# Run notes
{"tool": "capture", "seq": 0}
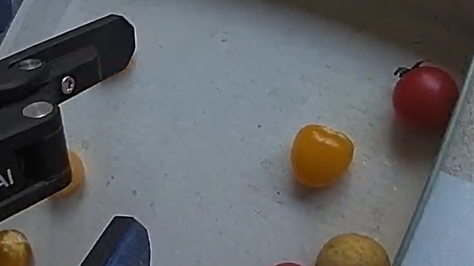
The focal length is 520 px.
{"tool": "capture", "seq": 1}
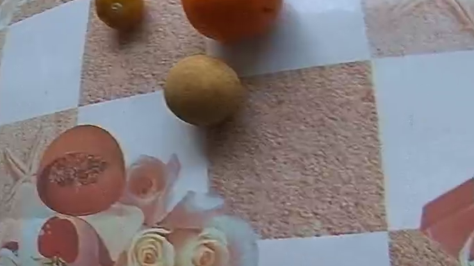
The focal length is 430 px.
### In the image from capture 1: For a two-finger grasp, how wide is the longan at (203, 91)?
2.9 cm

